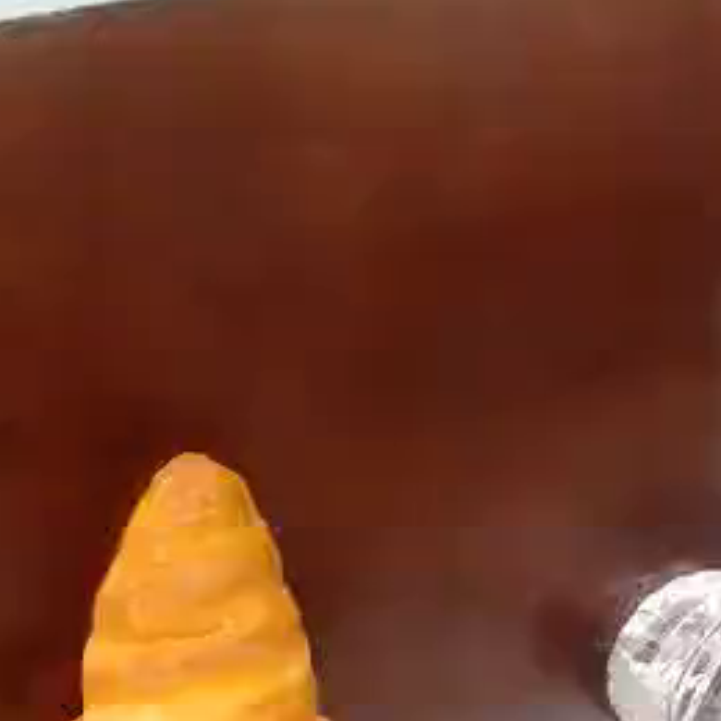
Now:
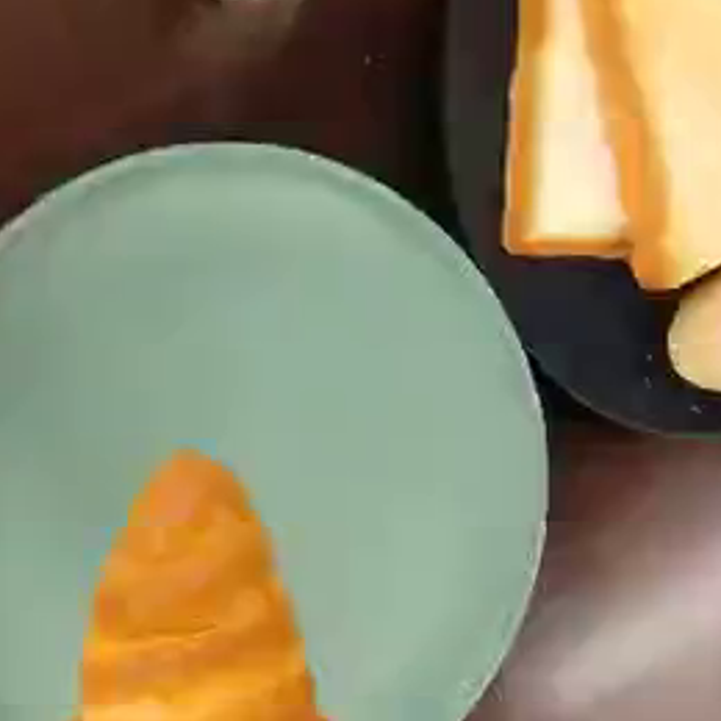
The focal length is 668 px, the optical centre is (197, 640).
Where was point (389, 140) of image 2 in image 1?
out of view
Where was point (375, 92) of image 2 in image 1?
out of view
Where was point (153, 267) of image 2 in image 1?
out of view
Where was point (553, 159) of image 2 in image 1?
out of view
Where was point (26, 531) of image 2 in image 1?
out of view
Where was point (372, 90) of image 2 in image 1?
out of view
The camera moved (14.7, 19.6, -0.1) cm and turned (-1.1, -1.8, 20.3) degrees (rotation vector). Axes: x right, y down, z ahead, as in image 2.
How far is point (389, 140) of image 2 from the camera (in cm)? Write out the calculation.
Same point in image 1: out of view, so can't triangulate
Depth ≈ 25.2 cm
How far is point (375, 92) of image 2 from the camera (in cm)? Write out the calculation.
Same point in image 1: out of view, so can't triangulate
Depth ≈ 24.8 cm
